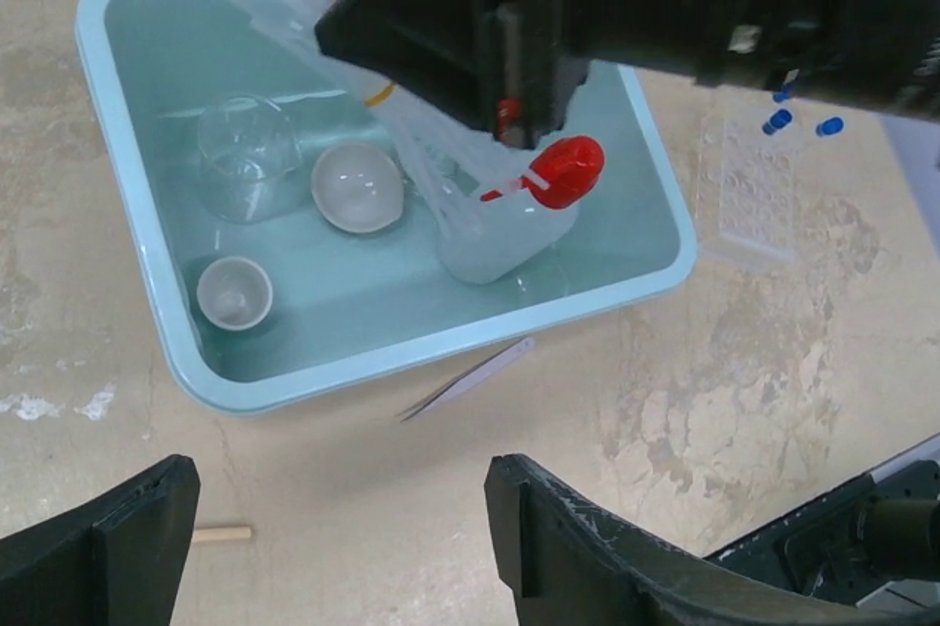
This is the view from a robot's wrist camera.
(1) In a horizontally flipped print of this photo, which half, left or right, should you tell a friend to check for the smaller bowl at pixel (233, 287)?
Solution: Right.
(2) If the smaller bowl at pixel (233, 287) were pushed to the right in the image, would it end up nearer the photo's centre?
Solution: Yes.
